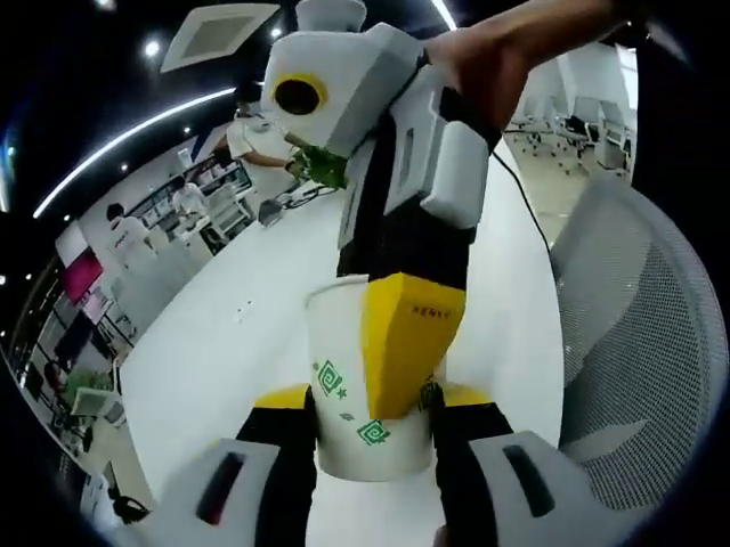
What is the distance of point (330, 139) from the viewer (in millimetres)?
119

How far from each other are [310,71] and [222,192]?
3.174 m

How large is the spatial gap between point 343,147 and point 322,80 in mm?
49

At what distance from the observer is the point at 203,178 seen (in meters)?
4.030

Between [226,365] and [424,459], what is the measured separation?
43.3 centimetres

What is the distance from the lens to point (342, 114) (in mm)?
99

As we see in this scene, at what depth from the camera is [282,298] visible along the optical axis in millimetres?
492

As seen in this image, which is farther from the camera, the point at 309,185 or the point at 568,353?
the point at 309,185

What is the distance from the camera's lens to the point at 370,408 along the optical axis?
78mm

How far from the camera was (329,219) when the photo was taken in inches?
29.80

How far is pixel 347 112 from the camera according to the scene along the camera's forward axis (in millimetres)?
97

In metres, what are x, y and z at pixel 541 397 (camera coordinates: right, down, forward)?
(0.184, 0.134, 0.186)

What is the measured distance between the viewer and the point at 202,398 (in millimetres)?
324

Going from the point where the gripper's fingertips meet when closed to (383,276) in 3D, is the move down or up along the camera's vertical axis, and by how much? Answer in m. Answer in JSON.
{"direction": "up", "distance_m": 0.049}

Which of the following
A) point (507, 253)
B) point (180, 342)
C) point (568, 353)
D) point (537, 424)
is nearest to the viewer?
point (537, 424)

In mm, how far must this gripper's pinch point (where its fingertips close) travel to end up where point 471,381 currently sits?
178

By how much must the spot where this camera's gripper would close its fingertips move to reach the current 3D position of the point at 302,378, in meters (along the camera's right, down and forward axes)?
(-0.096, 0.102, 0.189)

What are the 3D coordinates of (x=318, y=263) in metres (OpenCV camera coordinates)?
(-0.121, -0.021, 0.549)

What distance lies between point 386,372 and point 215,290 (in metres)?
0.776

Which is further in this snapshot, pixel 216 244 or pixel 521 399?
pixel 216 244

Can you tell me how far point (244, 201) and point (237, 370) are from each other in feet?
9.832

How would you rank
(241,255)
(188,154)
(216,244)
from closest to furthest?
(241,255), (216,244), (188,154)

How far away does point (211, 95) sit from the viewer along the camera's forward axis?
2738 millimetres

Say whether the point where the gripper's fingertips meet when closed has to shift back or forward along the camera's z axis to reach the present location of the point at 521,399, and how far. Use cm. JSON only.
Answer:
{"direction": "forward", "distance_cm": 7.1}

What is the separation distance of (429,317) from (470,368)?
0.748 ft

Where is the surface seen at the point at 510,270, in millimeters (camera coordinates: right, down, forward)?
(223, -3, 342)

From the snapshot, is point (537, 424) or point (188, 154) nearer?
point (537, 424)
